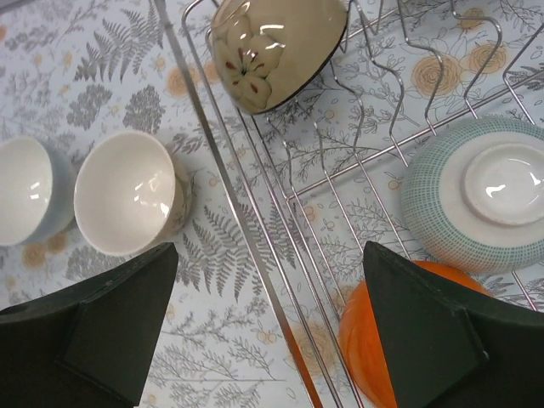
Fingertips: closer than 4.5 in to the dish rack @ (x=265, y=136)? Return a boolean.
false
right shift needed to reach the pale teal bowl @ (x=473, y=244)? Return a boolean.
true
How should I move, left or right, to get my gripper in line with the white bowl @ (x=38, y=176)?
left
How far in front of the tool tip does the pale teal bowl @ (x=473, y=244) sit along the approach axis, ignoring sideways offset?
about 3.4 cm
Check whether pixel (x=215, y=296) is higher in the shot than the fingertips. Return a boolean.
false
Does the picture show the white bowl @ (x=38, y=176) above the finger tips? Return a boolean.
true
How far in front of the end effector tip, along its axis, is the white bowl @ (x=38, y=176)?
about 19.8 cm
